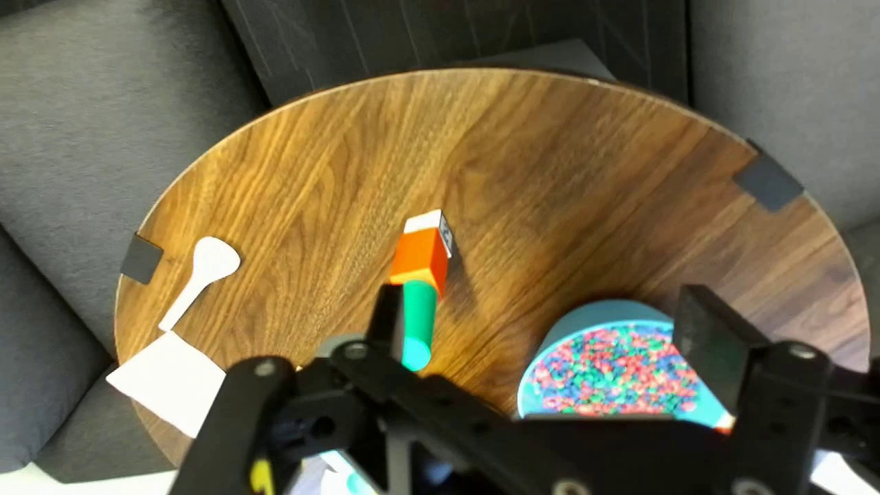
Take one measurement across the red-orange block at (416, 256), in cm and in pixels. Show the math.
True size ≈ 3.9 cm
Edges: (396, 251), (447, 265)
Apparent size = √((447 − 396)² + (265 − 251)²) = 53 px
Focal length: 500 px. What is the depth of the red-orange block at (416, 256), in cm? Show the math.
Depth = focal length × true size / apparent size = 500 × 3.9 / 53 = 36.8 cm
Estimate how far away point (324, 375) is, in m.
0.11
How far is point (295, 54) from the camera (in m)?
1.39
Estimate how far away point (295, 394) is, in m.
0.11
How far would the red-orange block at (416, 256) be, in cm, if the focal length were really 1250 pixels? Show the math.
Depth = focal length × true size / apparent size = 1250 × 3.9 / 53 = 92.0 cm
